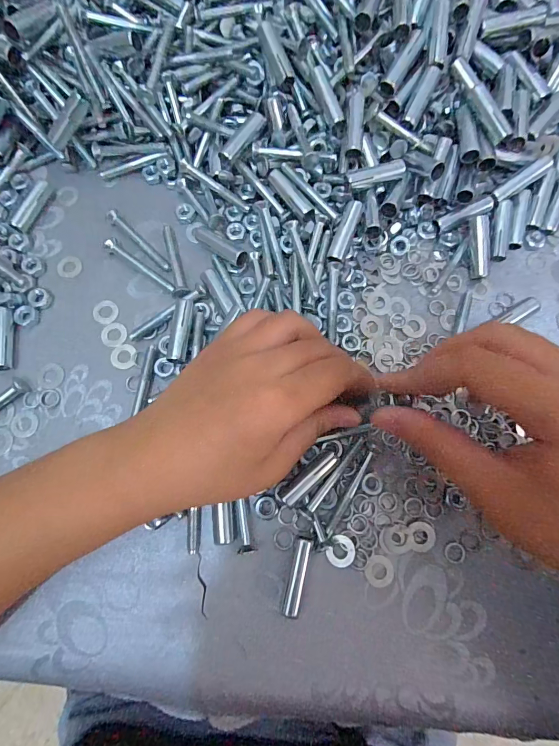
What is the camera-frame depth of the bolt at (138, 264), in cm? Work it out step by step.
Edge pixels: (105, 241), (174, 293)
Physical size across the view ≈ 5.7 cm
Apparent size = √((174 - 105)² + (293 - 241)²) = 86 px
Focal length ≈ 380 px
Depth = focal length × physical size / apparent size = 380 × 5.7 / 86 = 25.2 cm
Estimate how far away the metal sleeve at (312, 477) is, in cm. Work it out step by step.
Edge pixels: (280, 503), (338, 447)
Physical size across the view ≈ 4.6 cm
Apparent size = √((338 - 280)² + (503 - 447)²) = 81 px
Depth = focal length × physical size / apparent size = 380 × 4.6 / 81 = 21.6 cm
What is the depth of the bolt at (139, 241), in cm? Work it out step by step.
Edge pixels: (108, 212), (169, 271)
Physical size across the view ≈ 5.8 cm
Apparent size = √((169 - 108)² + (271 - 212)²) = 85 px
Depth = focal length × physical size / apparent size = 380 × 5.8 / 85 = 25.9 cm
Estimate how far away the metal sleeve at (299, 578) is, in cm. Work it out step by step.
Edge pixels: (305, 538), (288, 618)
Physical size across the view ≈ 4.5 cm
Apparent size = √((305 - 288)² + (618 - 538)²) = 82 px
Depth = focal length × physical size / apparent size = 380 × 4.5 / 82 = 20.9 cm
